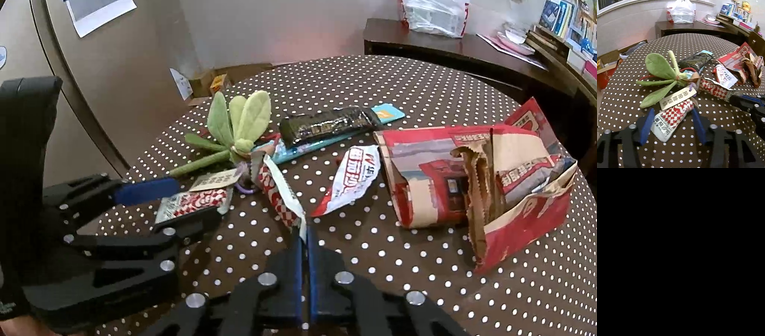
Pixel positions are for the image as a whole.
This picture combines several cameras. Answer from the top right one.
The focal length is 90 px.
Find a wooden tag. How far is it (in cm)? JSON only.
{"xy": [678, 98], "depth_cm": 13.1}
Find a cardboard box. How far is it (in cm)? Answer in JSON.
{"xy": [603, 66], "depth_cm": 88.8}
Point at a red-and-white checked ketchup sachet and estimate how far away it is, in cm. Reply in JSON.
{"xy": [671, 118], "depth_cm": 11.6}
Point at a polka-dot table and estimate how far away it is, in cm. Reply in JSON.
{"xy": [673, 157], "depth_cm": 8.8}
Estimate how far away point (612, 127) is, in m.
0.107
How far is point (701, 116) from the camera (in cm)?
9.6
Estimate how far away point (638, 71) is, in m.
0.184
